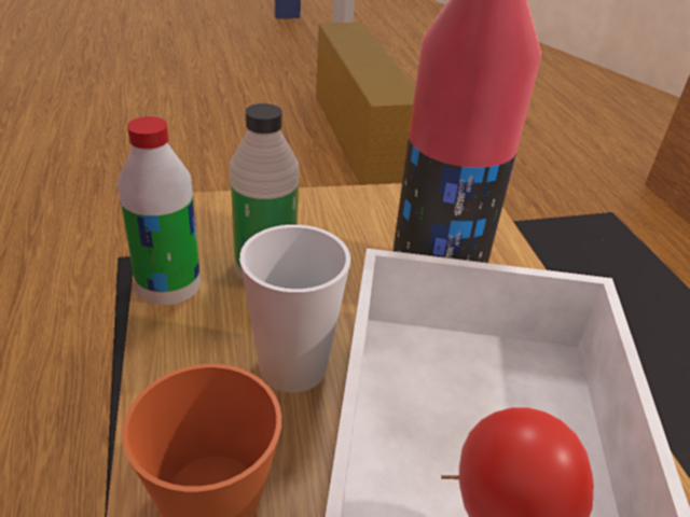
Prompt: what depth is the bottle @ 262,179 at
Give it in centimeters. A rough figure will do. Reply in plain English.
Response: 53cm from the camera.

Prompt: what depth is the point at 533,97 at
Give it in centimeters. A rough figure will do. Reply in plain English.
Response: 272cm from the camera.

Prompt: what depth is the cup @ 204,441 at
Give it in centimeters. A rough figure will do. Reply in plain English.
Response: 44cm from the camera.

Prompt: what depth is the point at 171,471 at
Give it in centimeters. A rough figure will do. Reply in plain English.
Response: 43cm from the camera.

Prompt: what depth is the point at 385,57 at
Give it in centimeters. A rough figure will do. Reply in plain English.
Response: 215cm from the camera.

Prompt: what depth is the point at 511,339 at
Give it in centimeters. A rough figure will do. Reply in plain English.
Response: 56cm from the camera.

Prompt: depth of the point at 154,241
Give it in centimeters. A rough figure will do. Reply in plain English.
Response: 53cm from the camera.

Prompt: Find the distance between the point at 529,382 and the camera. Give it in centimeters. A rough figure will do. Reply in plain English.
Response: 52cm, roughly.

